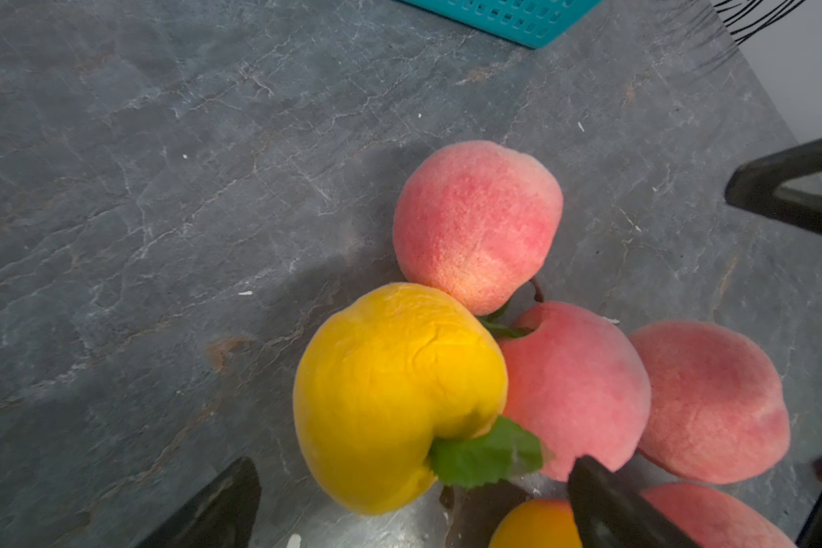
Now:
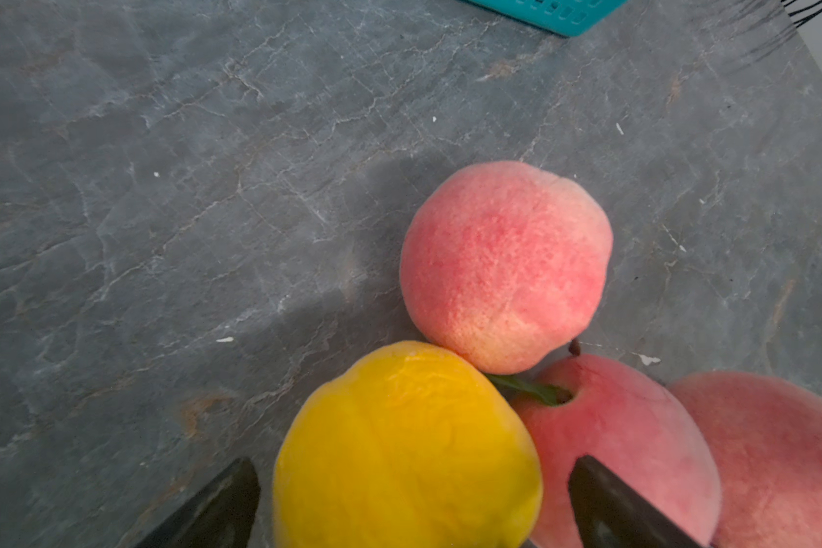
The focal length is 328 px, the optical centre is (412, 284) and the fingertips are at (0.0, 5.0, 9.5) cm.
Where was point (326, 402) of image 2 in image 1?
[336, 320]
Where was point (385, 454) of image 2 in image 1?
[386, 345]
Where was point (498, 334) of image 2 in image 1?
[472, 270]
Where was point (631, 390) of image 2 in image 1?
[580, 319]
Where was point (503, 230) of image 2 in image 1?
[473, 187]
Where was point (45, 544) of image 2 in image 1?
[100, 453]
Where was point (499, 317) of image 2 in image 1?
[472, 255]
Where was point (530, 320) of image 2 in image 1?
[496, 257]
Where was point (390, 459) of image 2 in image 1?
[390, 349]
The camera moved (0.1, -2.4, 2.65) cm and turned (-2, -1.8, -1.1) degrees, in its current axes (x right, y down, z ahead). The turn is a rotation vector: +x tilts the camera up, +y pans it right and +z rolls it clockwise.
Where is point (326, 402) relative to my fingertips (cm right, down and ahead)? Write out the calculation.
Match in image 1: (336, 320)
Lens distortion: small
With the camera's turn undone = (336, 320) rotated by (2, 1.8, 1.1) degrees = (346, 307)
Shift in y = 307 − 402 = -95 px
Pixels from centre = 307 − 284 = 23 px
Depth = (focal length × move down − pixels from centre × move ahead) ÷ shift = (328 × (-2.4) − 23 × 2.65) ÷ (-95) = (-787.2 − 60.95) ÷ (-95) = -848.15 ÷ (-95) = 8.9 cm
Right of the camera ≈ -2.4 cm
Down from the camera ≈ 3.0 cm
Offset = (right, down, depth) − fingertips = (-2.4, 3.0, 8.9) − (0.0, 5.0, 9.5) = (-2.4, -2.0, -0.6) cm
Between the fingers? no
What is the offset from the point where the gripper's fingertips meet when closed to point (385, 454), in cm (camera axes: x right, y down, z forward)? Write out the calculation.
Match in image 1: (386, 345)
Lens distortion: small
With the camera's turn undone = (386, 345) rotated by (2, 1.8, 1.1) degrees = (395, 333)
Shift in y = 333 − 454 = -121 px
Pixels from centre = 333 − 284 = 49 px
Depth = (focal length × move down − pixels from centre × move ahead) ÷ shift = (328 × (-2.4) − 49 × 2.65) ÷ (-121) = (-787.2 − 129.85) ÷ (-121) = -917.05 ÷ (-121) = 7.6 cm
Right of the camera ≈ -0.6 cm
Down from the camera ≈ 3.7 cm
Offset = (right, down, depth) − fingertips = (-0.6, 3.7, 7.6) − (0.0, 5.0, 9.5) = (-0.6, -1.3, -1.9) cm
Between the fingers? no
